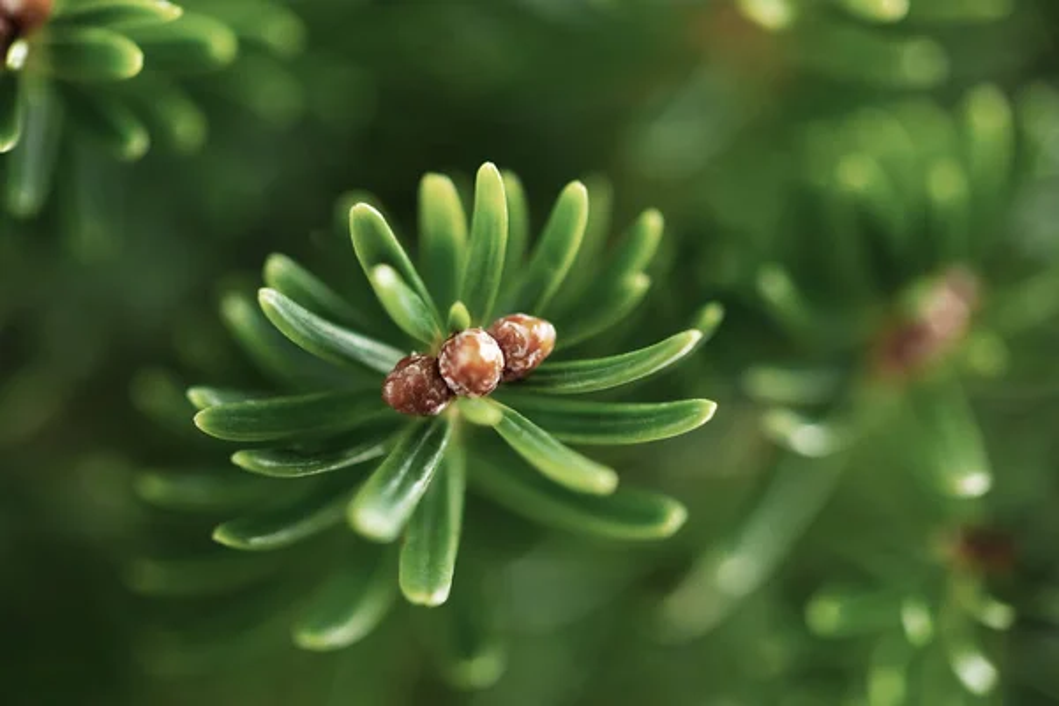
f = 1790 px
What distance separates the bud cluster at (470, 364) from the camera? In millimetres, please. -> 129 millimetres.
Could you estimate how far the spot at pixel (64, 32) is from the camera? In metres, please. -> 0.145 metres.
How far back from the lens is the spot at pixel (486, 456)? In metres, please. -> 0.153 metres.
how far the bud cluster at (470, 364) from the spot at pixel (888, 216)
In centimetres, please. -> 5.7 centimetres.
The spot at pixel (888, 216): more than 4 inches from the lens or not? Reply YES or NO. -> YES.
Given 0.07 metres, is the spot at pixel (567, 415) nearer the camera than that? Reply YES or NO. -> NO.
